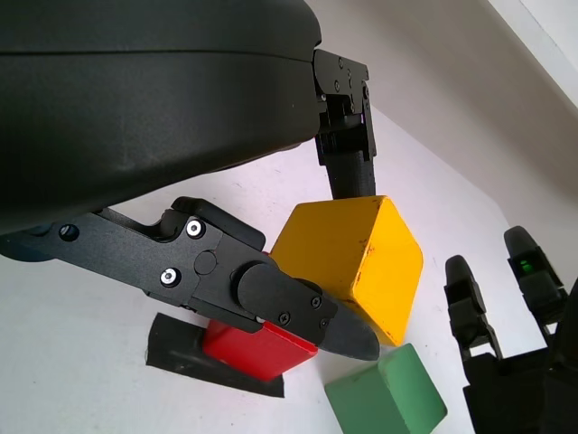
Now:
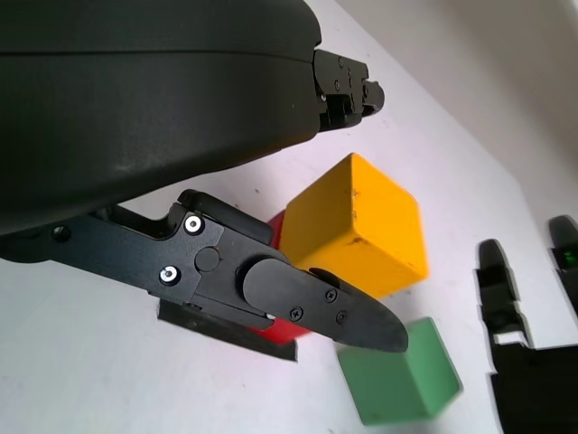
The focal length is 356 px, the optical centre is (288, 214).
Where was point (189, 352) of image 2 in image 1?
[177, 394]
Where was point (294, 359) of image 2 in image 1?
[282, 395]
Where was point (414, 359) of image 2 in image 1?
[396, 385]
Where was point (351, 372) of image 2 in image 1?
[339, 404]
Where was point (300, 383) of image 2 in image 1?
[288, 419]
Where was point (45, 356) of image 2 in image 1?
[39, 408]
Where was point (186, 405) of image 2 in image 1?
out of view
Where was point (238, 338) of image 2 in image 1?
[225, 378]
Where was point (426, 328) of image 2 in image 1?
[406, 354]
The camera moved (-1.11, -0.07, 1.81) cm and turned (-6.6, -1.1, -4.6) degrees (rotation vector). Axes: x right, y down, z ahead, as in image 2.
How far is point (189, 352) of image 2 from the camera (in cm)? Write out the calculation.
Same point in image 1: (177, 394)
Lens distortion: small
Corrected for the turn = (177, 394) rotated by (6.6, 1.1, 4.6) degrees = (178, 336)
Disparity in y = 336 - 352 = -16 px
Pixels from centre = 336 - 214 = 122 px
Depth = (focal length * move down - pixels from centre * move ahead) / disparity = (356 * (-0.07) - 122 * 1.81) / (-16) = (-24.92 - 220.82) / (-16) = -245.74 / (-16) = 15.4 cm
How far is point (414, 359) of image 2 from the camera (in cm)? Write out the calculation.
Same point in image 1: (396, 385)
Lens distortion: small
Corrected for the turn = (396, 385) rotated by (6.6, 1.1, 4.6) degrees = (386, 346)
Disparity in x = 386 - 414 = -28 px
Pixels from centre = 386 - 288 = 98 px
Depth = (focal length * move right - pixels from centre * move ahead) / disparity = (356 * (-1.11) - 98 * 1.81) / (-28) = (-395.16 - 177.38) / (-28) = -572.54 / (-28) = 20.4 cm
